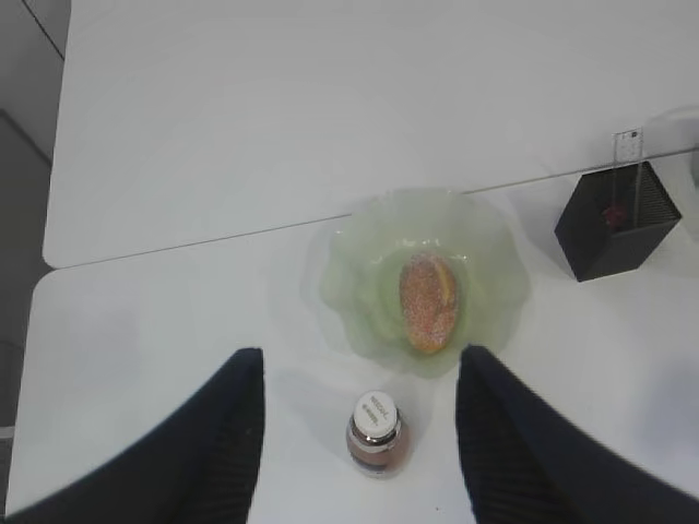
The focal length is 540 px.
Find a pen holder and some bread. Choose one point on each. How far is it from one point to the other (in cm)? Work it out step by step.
Pen holder: at (605, 240), depth ≈ 53.1 cm
Bread: at (428, 283), depth ≈ 55.0 cm
Offset in the image plane ≈ 17.6 cm
Depth offset = 55.0 - 53.1 = 1.9 cm
Distance = √(offset in the image plane² + depth offset²) = √(17.6² + 1.9²) = 17.7 cm
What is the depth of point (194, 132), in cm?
76.4
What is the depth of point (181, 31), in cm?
87.1
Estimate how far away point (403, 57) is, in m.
0.808
